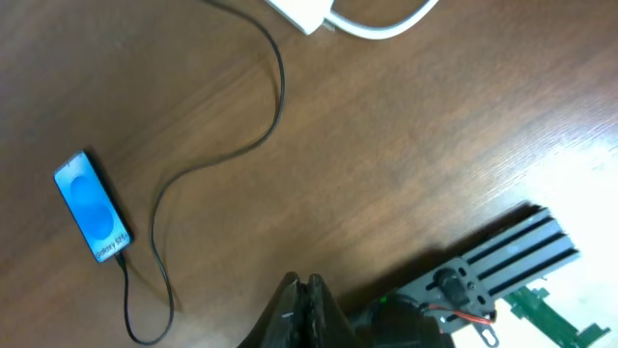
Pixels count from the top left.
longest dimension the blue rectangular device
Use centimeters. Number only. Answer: 15.8
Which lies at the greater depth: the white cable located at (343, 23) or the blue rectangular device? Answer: blue rectangular device
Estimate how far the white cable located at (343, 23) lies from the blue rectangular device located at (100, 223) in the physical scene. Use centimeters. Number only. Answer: 43.7
